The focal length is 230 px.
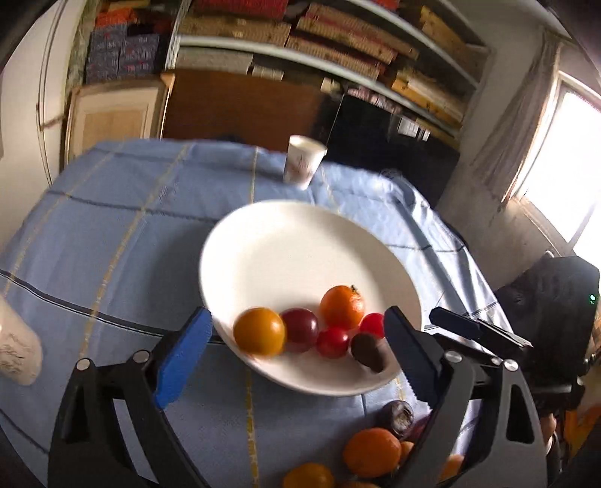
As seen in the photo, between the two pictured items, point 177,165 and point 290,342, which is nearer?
point 290,342

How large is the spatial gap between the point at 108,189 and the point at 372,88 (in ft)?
4.410

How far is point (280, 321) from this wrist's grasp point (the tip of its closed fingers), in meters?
0.037

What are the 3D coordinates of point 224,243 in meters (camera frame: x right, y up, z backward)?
(-0.077, 0.004, -0.238)

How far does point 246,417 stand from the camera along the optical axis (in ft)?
0.479

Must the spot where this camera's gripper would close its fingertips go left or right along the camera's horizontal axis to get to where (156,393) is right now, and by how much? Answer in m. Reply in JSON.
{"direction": "left", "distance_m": 0.045}

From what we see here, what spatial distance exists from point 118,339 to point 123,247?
0.381 ft

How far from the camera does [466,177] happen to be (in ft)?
4.134

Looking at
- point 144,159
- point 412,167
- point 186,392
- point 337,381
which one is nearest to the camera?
point 186,392

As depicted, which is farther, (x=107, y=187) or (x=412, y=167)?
(x=412, y=167)

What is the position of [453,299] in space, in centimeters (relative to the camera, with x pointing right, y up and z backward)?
(27.0, -9.0, -32.8)

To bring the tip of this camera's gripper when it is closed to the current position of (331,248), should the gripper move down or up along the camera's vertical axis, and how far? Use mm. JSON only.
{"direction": "up", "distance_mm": 34}

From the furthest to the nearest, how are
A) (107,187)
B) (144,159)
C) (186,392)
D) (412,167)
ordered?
(412,167)
(144,159)
(107,187)
(186,392)

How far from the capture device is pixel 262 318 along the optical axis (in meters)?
0.154

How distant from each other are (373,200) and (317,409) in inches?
17.87

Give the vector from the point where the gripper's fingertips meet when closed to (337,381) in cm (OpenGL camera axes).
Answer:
(3.5, -8.1, -4.4)

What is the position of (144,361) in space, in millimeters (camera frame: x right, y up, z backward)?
(-54, -40, -62)

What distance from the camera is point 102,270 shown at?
7.29 inches

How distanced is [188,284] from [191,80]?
113.6 cm

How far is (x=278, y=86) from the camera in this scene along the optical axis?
95.6 centimetres

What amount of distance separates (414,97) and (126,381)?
153.6cm

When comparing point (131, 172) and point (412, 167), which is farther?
point (412, 167)

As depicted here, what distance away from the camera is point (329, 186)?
481mm

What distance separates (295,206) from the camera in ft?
1.055

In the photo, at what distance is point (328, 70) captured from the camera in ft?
3.099

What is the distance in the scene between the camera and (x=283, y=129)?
3.631 ft

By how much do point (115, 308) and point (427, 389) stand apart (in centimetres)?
24.6
